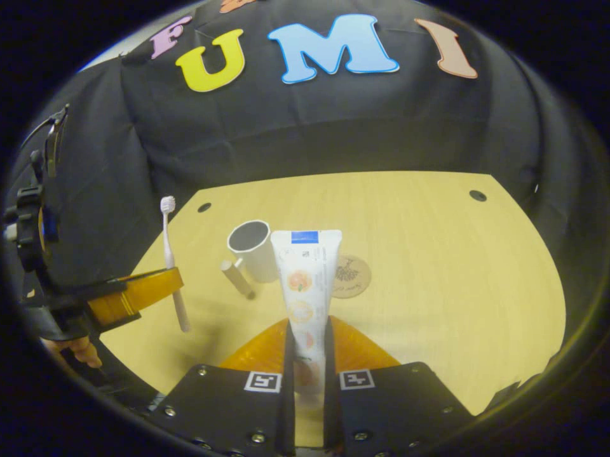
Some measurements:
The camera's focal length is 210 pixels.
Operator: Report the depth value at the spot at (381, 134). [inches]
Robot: 21.4 in
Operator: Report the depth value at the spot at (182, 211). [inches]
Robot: 26.8 in
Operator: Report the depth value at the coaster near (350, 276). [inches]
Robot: 12.3 in
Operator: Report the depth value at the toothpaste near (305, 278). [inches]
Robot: 4.1 in
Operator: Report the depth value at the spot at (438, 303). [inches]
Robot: 9.4 in
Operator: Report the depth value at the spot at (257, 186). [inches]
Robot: 27.2 in
